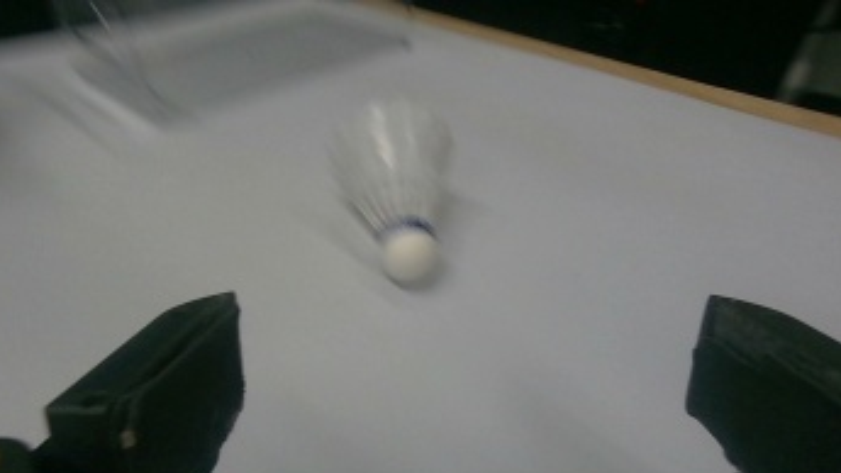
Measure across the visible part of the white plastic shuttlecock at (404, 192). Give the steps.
Physical size ≈ 5.0 cm
Edge pixels: (340, 185), (442, 197)
Size in pixels = √((442 − 340)² + (197 − 185)²) = 103 px
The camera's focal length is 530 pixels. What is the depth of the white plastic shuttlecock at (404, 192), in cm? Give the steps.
Distance from the camera = focal length × physical size / size in pixels = 530 × 5.0 / 103 = 25.7 cm
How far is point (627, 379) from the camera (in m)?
0.20
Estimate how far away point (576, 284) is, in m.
0.24
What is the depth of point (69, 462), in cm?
6.0
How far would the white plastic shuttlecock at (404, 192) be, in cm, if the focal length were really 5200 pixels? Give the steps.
Distance from the camera = focal length × physical size / size in pixels = 5200 × 5.0 / 103 = 252.4 cm
